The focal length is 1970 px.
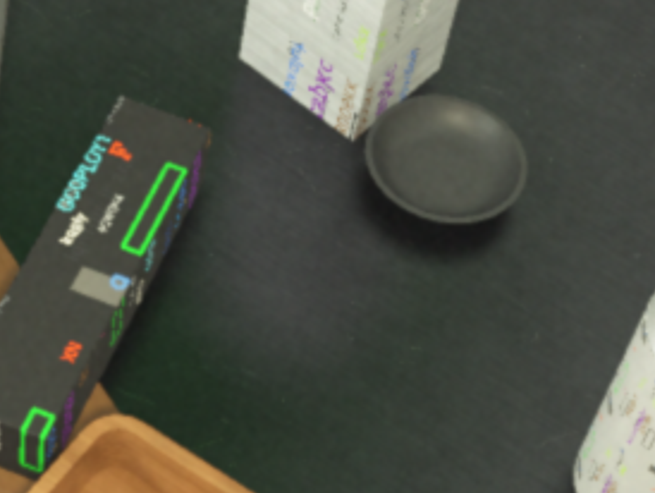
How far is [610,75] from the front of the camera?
99.0cm

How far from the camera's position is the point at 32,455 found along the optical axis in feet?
2.59

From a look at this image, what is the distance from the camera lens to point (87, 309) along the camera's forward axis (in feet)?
2.67

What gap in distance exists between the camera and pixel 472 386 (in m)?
0.86

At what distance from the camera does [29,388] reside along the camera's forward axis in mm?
788

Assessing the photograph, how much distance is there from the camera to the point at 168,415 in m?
0.83
